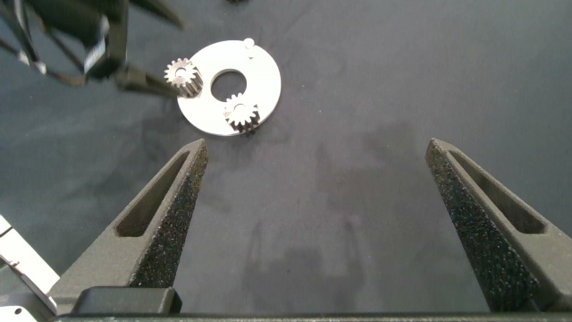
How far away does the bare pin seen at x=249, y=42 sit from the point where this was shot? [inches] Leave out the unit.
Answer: 15.9
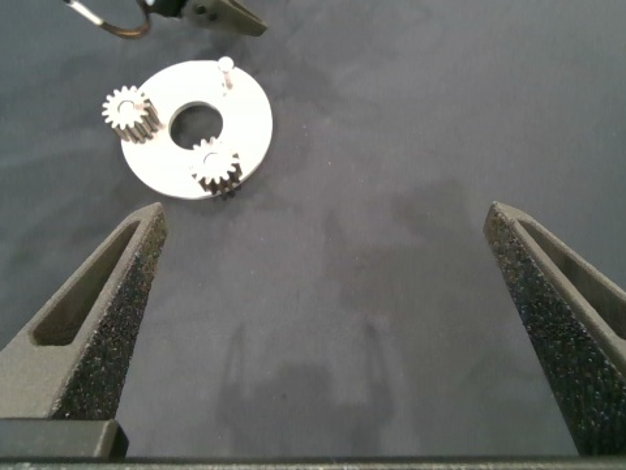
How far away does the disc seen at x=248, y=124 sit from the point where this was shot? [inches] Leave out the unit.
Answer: 15.1
